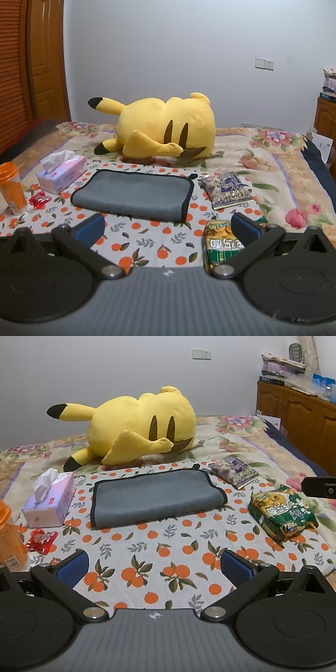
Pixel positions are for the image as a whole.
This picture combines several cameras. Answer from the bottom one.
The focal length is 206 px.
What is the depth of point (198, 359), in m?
1.403
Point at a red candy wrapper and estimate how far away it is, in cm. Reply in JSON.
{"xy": [41, 539], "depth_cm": 37.3}
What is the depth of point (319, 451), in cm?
108.0
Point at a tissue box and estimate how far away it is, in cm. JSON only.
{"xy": [51, 500], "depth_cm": 40.5}
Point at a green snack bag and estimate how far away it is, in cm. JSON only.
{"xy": [282, 512], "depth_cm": 37.4}
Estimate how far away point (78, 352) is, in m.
1.201
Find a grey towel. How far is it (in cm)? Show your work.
Pixel: (157, 497)
Edge pixels: (91, 507), (215, 485)
Span in pixels = √((215 - 91)² + (507 - 485)²) = 126 px
True span ≈ 30.7 cm
Distance = focal length · true span / span in pixels = 206 · 30.7 / 126 = 50.2 cm
